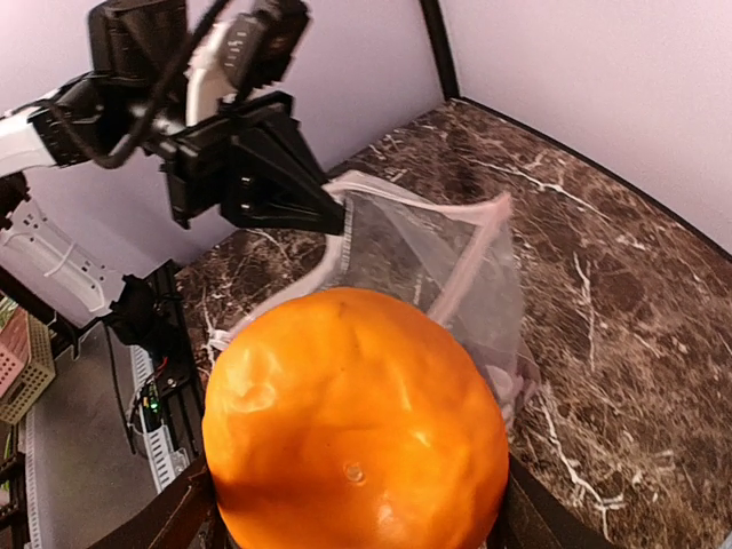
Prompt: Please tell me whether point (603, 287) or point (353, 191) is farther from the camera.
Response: point (603, 287)

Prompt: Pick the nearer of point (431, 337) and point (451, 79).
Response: point (431, 337)

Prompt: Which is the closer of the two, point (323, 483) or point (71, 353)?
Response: point (323, 483)

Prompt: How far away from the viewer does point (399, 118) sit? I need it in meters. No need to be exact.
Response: about 0.82 m

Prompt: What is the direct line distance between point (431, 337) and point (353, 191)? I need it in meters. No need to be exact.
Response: about 0.14 m

